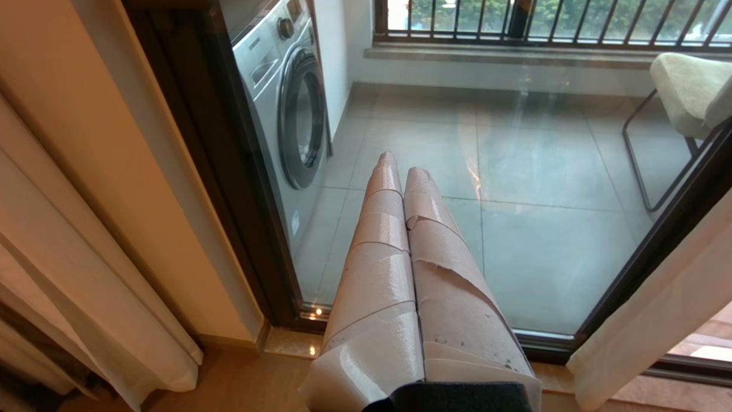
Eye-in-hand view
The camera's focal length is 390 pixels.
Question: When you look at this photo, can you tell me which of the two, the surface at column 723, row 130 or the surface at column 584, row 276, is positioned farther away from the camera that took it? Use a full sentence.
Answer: Of the surface at column 723, row 130 and the surface at column 584, row 276, the one sitting further away is the surface at column 584, row 276.

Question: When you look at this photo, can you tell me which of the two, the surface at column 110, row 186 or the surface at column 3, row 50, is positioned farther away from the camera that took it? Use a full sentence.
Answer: Of the surface at column 110, row 186 and the surface at column 3, row 50, the one sitting further away is the surface at column 110, row 186.

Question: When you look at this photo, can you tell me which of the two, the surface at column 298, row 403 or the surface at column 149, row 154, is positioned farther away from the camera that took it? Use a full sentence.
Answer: Of the surface at column 298, row 403 and the surface at column 149, row 154, the one sitting further away is the surface at column 298, row 403.

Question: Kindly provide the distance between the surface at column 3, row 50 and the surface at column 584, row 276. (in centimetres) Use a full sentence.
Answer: The surface at column 584, row 276 lies at a distance from the surface at column 3, row 50 of about 113.4cm.

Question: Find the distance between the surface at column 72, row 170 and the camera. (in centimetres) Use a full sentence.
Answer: The depth at the surface at column 72, row 170 is 63.2cm.

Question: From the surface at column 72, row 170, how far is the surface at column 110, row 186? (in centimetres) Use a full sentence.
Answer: The surface at column 110, row 186 lies at a distance from the surface at column 72, row 170 of about 6.1cm.

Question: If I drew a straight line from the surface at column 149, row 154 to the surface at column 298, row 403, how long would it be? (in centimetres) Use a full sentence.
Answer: The surface at column 149, row 154 and the surface at column 298, row 403 are 85.5cm apart.

